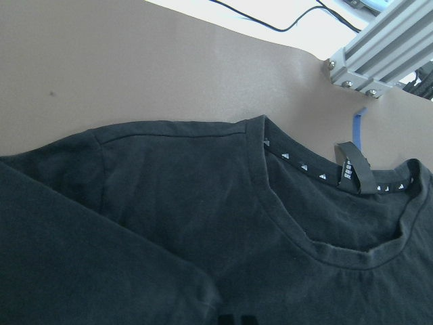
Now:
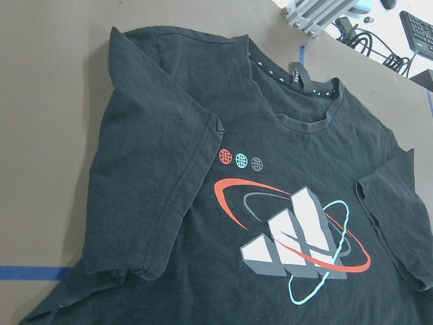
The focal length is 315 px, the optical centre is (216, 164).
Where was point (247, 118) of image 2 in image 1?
[260, 261]
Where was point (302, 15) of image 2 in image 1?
[356, 71]
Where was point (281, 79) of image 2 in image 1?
[323, 176]
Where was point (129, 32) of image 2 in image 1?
[54, 143]
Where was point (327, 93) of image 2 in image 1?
[401, 186]
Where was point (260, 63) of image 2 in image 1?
[286, 156]
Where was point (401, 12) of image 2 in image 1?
out of view
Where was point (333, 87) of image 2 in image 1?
[411, 173]
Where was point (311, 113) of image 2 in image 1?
[375, 228]
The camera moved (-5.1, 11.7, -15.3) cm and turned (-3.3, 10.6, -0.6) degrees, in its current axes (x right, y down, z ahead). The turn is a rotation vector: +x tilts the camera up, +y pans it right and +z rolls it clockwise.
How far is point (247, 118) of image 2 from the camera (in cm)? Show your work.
Match in image 1: (260, 261)
Lens distortion: small
With the camera's turn undone = (260, 261) rotated by (3.3, -10.6, 0.6) degrees = (200, 241)
Parallax in y = 241 − 118 = 123 px
Pixels from centre = 241 − 164 = 77 px
Depth = (focal length × move down − pixels from centre × move ahead) / parallax = (315 × 11.7 − 77 × (-15.3)) / 123 = (3685.5 − (-1178.1)) / 123 = 4863.6 / 123 = 39.5 cm
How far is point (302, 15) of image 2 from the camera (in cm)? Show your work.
Match in image 1: (356, 71)
Lens distortion: small
With the camera's turn undone = (356, 71) rotated by (3.3, -10.6, 0.6) degrees = (294, 58)
Parallax in y = 58 − 15 = 43 px
Pixels from centre = 58 − 164 = -106 px
Depth = (focal length × move down − pixels from centre × move ahead) / parallax = (315 × 11.7 − (-106) × (-15.3)) / 43 = (3685.5 − 1621.8) / 43 = 2063.7 / 43 = 48.0 cm
